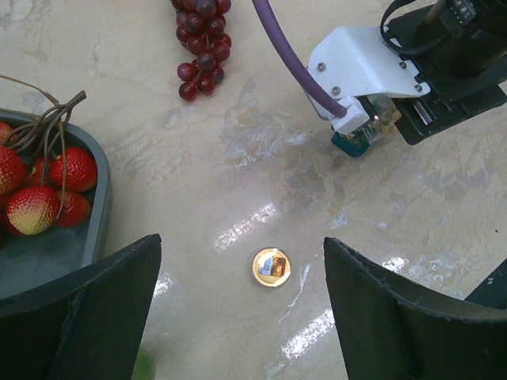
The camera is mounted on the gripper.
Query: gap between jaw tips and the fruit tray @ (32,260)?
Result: 26.1 cm.
